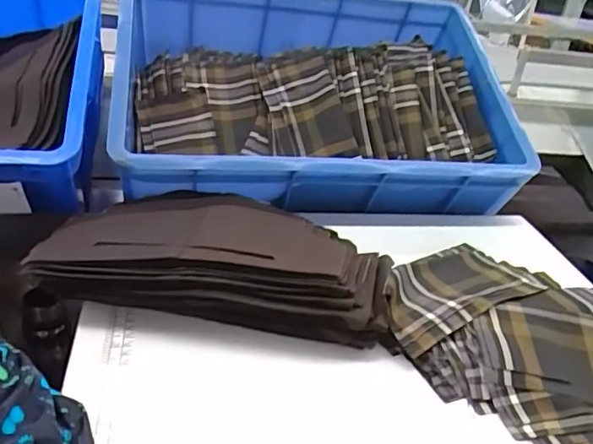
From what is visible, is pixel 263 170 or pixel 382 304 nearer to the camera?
pixel 382 304

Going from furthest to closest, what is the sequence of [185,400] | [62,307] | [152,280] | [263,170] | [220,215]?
[62,307] → [263,170] → [220,215] → [185,400] → [152,280]

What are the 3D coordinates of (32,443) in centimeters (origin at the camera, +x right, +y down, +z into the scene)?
(-13.5, 11.4, 27.3)

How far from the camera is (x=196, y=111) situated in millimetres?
694

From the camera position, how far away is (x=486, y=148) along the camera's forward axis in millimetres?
722

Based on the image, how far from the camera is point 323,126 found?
2.311 ft

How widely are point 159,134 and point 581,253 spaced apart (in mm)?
1122

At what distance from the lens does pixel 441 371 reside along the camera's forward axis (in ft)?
1.467

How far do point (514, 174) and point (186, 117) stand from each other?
1.393 feet

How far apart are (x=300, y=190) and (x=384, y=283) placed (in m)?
0.207

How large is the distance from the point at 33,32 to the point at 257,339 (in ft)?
1.957

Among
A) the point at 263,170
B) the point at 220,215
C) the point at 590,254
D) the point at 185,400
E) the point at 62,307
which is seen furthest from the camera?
the point at 590,254

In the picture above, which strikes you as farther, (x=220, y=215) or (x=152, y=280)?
(x=220, y=215)

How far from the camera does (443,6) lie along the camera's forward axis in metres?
0.850

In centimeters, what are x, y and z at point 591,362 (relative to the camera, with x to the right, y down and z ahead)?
(25.6, 12.2, 46.3)

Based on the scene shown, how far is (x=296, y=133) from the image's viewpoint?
70.7cm

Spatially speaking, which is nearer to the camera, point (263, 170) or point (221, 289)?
point (221, 289)

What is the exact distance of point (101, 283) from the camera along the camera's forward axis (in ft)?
1.429

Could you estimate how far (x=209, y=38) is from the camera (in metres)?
0.915

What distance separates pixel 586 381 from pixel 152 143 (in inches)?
21.15

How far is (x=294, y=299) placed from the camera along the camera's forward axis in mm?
448

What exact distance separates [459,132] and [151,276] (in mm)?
465

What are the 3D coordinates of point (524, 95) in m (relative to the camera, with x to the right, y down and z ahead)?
(0.463, -0.257, 1.086)
